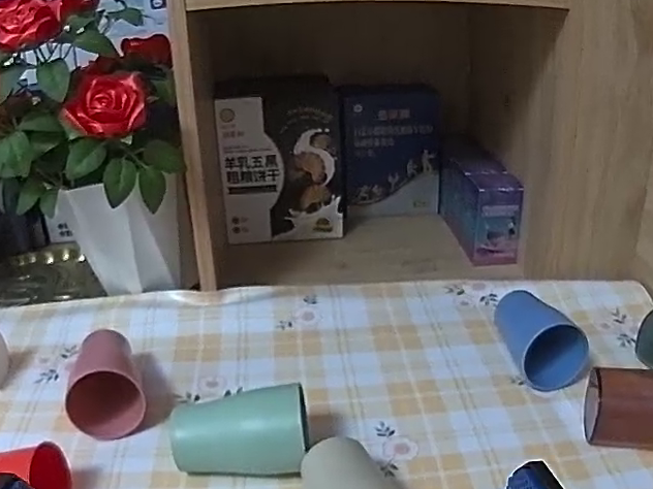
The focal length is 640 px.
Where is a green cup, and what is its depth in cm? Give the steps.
Location: (250, 430)
Edge pixels: (170, 441), (307, 428)
Apparent size = √((307 - 170)² + (441 - 428)²) = 138 px
Physical size ≈ 10.8 cm
Distance from the camera = focal length · physical size / apparent size = 640 · 10.8 / 138 = 50.1 cm
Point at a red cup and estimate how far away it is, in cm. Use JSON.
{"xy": [43, 467], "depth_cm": 47.3}
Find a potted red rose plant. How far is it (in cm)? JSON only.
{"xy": [55, 113], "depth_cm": 60.1}
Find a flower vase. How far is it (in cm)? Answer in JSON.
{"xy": [129, 245], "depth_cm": 72.8}
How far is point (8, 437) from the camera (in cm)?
56.4
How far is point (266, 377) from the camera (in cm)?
62.7
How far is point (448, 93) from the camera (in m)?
0.96
